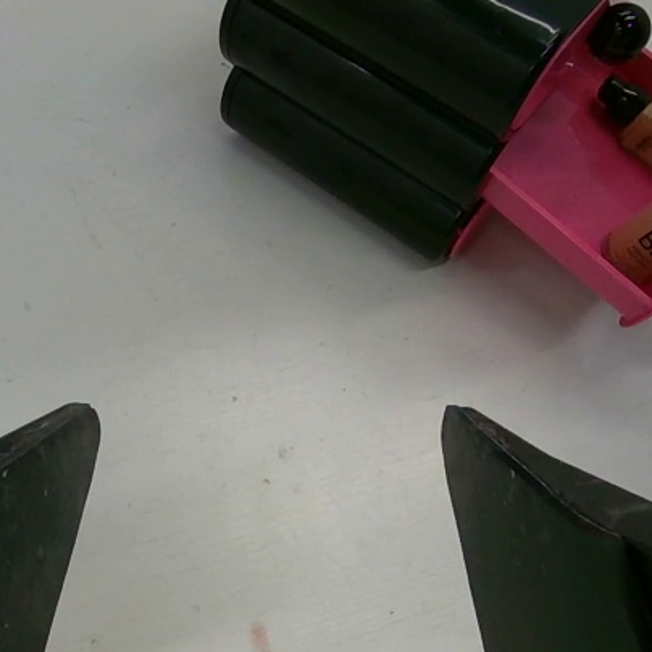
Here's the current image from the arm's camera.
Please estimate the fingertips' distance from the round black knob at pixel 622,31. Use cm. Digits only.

31.9

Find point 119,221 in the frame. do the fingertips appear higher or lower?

lower

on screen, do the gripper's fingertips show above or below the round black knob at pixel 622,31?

below

